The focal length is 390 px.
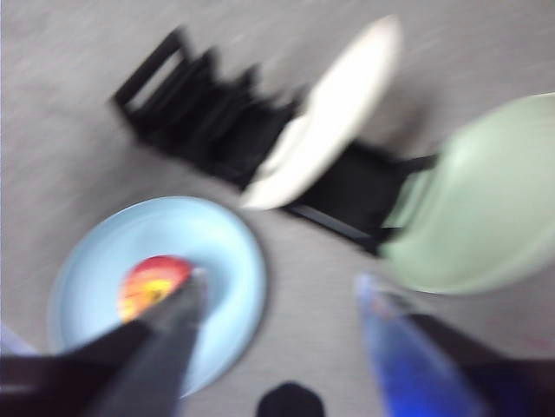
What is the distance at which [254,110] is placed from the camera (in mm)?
476

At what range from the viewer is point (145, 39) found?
552 millimetres

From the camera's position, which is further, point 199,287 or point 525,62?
point 525,62

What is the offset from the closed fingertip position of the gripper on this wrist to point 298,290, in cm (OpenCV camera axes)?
(1.5, 5.9, 26.6)

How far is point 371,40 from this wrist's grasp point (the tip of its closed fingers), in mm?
218

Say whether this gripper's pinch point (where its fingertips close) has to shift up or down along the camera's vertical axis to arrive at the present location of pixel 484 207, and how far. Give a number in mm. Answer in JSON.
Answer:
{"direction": "up", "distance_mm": 26}

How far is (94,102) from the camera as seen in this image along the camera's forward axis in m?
0.512

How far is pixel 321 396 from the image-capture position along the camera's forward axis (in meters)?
0.358

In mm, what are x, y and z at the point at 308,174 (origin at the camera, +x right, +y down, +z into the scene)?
(18, -24, 288)

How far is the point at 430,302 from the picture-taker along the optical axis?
389mm

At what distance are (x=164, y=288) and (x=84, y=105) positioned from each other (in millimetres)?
307

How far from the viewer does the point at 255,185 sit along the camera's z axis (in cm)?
33.7

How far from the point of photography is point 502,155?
364mm

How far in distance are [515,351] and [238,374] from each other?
0.260 metres

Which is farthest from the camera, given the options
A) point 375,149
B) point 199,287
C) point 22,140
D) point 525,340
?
point 22,140

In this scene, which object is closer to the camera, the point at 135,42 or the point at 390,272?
the point at 390,272

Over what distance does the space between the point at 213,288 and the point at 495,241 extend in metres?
0.260

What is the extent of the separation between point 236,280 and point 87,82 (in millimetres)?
348

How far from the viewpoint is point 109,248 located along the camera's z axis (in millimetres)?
414

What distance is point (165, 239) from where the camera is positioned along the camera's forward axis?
42.2 centimetres

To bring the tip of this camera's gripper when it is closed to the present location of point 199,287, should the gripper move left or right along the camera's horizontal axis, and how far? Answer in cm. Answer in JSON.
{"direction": "left", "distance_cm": 2.5}

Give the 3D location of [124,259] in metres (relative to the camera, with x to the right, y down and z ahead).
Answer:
(-0.169, 0.055, 0.414)

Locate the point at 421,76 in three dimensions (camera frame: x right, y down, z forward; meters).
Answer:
(0.175, -0.167, 0.505)

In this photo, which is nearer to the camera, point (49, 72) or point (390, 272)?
point (390, 272)

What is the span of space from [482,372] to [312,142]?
21.3 centimetres

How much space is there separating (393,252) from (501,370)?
0.321 meters

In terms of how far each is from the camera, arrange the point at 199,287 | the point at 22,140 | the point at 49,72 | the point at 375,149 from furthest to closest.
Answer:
the point at 49,72, the point at 22,140, the point at 375,149, the point at 199,287
